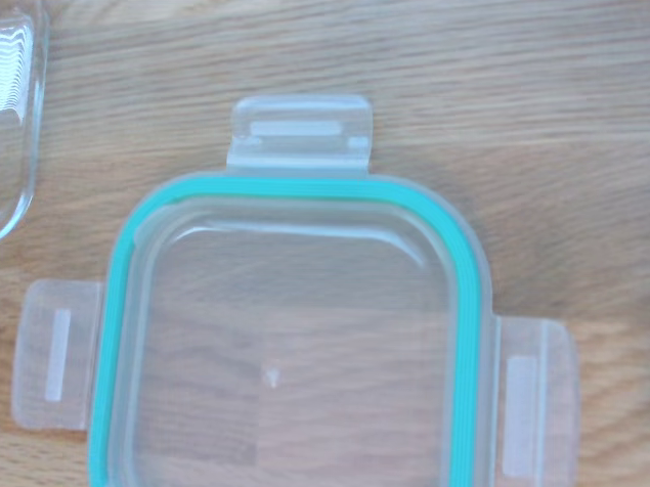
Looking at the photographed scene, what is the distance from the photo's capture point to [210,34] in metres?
0.222

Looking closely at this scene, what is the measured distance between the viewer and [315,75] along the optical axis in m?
0.209

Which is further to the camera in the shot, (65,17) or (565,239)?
(65,17)

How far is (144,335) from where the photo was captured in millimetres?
213

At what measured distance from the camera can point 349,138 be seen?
0.198m

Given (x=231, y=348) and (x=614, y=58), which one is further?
(x=231, y=348)

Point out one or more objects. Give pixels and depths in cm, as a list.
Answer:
- lid (289,337): 19.9 cm

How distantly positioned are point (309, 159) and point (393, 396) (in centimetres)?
7.9

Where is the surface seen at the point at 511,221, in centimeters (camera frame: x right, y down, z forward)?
(5.6, -0.7, 18.3)

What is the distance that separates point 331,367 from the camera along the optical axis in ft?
0.634

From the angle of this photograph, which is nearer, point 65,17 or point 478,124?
point 478,124

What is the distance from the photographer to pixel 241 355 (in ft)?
0.665

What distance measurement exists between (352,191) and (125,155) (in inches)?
3.58

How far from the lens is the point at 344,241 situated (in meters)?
0.197

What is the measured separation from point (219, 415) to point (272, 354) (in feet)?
0.089

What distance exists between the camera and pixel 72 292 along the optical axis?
21.3 centimetres

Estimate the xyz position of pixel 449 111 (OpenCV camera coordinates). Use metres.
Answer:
(0.039, -0.042, 0.194)

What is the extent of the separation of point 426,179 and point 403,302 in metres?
0.039
